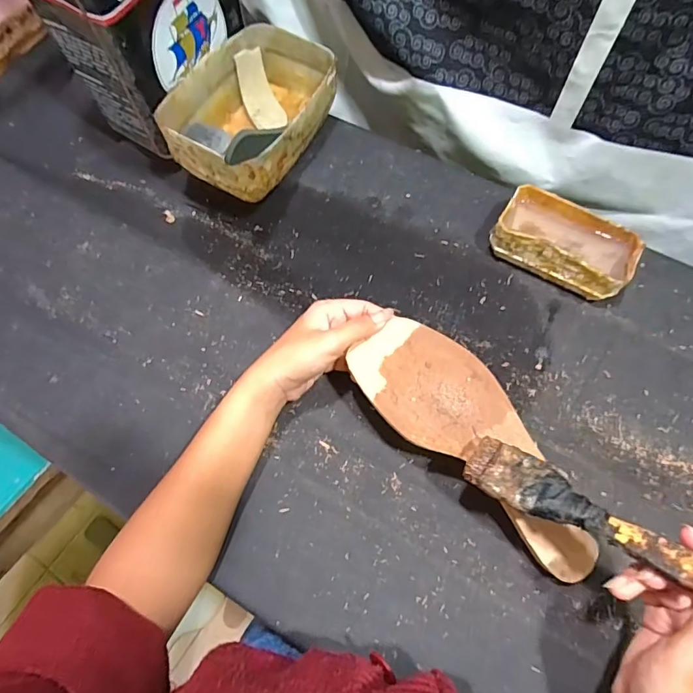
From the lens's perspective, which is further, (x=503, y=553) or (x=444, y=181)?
(x=444, y=181)

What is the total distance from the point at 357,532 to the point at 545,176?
0.554 m

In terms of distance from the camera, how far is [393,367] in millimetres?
355

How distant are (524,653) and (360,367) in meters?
0.236

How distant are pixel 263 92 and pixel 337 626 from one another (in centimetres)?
53.7

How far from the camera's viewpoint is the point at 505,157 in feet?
2.153

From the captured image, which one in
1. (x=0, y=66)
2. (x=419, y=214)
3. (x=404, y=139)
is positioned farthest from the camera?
(x=404, y=139)

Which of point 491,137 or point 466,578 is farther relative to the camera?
point 491,137

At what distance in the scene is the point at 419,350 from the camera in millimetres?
361

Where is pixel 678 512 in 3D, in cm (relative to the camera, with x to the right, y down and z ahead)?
(26.8, 13.4, 37.2)

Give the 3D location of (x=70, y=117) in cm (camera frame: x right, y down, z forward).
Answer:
(-33.5, -27.8, 55.8)

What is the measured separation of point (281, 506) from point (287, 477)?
0.023 m

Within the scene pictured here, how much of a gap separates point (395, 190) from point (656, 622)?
418mm

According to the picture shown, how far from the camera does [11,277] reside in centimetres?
46.3

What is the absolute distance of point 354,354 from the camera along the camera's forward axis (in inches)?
14.14

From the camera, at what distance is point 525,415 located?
41.9cm

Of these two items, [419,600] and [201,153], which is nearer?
[419,600]

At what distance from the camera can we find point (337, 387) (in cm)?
40.7

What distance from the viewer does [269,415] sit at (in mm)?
356

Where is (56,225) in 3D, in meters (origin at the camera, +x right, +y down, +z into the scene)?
(-0.302, -0.126, 0.480)

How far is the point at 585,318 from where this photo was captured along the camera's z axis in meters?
0.439

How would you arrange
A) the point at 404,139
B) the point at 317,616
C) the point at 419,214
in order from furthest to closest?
the point at 404,139, the point at 419,214, the point at 317,616

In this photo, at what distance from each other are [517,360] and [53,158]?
0.570m
